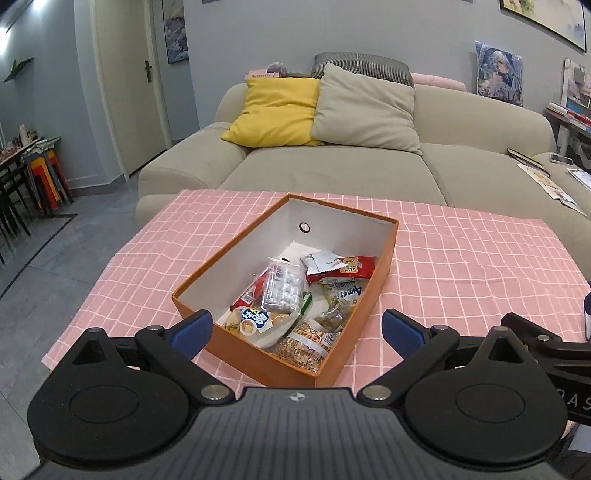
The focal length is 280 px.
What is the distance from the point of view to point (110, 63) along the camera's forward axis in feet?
5.170

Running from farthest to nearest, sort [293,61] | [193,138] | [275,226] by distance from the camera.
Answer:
[293,61]
[193,138]
[275,226]

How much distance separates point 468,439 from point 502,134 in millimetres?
1583

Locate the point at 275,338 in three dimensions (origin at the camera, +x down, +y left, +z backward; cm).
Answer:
(12.0, 2.8, -34.7)

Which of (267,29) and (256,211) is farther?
(267,29)

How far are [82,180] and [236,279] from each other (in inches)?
98.83

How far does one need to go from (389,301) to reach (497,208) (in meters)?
0.546

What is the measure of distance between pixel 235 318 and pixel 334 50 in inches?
56.07

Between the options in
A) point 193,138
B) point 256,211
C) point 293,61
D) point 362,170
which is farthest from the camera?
point 293,61

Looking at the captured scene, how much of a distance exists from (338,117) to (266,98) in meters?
0.360

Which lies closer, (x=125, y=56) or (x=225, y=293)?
(x=225, y=293)

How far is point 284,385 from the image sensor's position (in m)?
0.293

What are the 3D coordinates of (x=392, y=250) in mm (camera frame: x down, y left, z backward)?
(6, -159, -441)

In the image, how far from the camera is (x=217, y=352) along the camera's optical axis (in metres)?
0.359

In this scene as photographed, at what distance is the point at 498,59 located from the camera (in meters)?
0.900

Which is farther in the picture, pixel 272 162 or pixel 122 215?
pixel 122 215

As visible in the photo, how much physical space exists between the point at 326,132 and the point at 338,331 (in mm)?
837

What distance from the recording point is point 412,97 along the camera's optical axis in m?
1.067

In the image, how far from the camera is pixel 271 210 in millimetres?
480

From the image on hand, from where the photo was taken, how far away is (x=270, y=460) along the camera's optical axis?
0.040 metres

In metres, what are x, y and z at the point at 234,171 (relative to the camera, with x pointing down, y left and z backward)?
(-0.272, 0.226, -0.957)

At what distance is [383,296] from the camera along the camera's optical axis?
44.9 centimetres

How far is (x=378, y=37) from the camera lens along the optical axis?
1.086 metres
